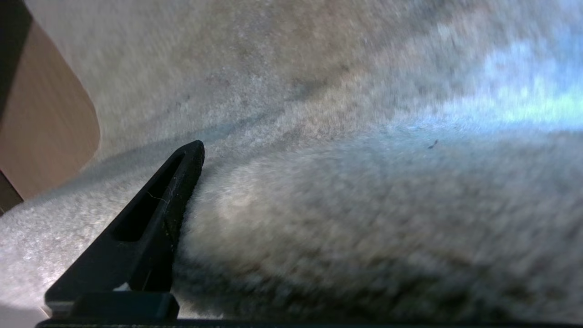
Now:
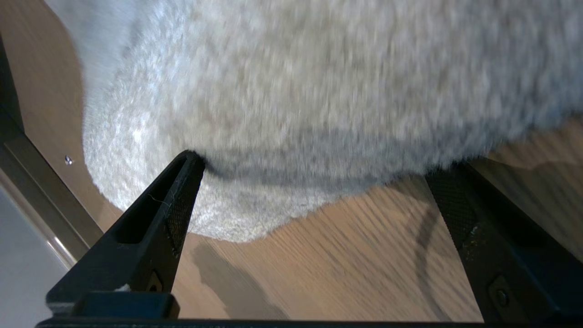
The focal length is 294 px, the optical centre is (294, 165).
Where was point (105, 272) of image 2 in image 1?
on the gripper
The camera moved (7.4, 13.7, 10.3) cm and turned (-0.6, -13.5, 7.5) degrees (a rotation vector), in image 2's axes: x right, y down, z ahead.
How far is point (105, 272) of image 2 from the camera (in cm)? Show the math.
Same point in image 1: it moves with the camera, so can't triangulate
Estimated depth ≈ 6.4 cm
